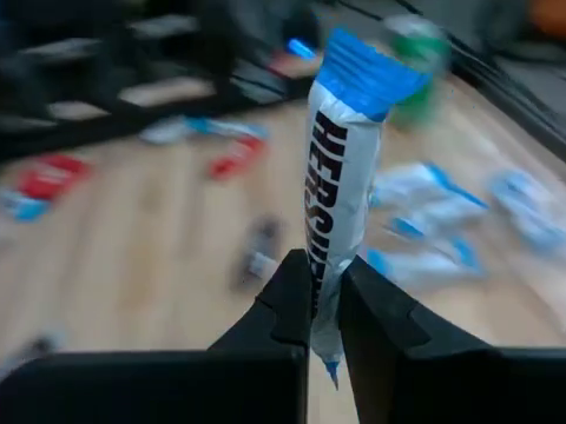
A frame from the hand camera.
* **sensor-to-spot at (217,231) distance:** 411 mm
* **further back: the spot at (22,68) or the blue-and-white wrapped candy bar near (343,177):** the spot at (22,68)
* **the spot at (172,406) camera depth:** 35 mm
* **distance from the blue-and-white wrapped candy bar near (343,177) to the spot at (309,279):** 25 mm
* **true distance the spot at (27,307) to the spot at (565,37):** 2932 mm
* **the spot at (309,279) vs the spot at (27,307) farther:** the spot at (27,307)
* **the spot at (242,290) camera depth:** 347 mm
